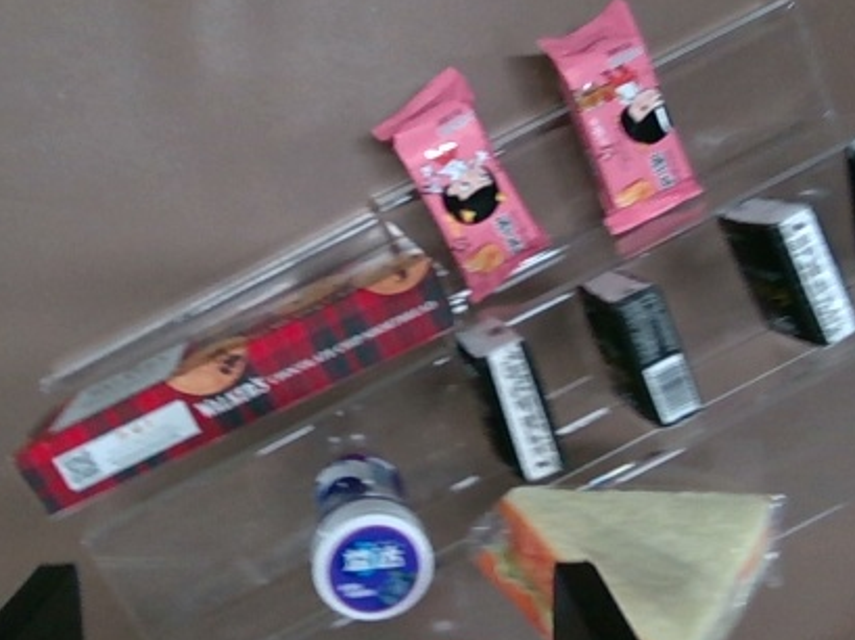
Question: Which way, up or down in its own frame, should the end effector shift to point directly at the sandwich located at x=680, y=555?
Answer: down

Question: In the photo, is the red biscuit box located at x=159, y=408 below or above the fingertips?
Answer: Above

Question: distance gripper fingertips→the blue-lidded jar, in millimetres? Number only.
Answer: 229

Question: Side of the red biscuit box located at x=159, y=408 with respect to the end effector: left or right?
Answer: left

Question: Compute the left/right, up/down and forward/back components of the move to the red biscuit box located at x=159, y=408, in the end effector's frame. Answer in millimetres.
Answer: left 102 / down 39 / forward 255

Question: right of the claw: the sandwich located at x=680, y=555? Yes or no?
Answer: Yes

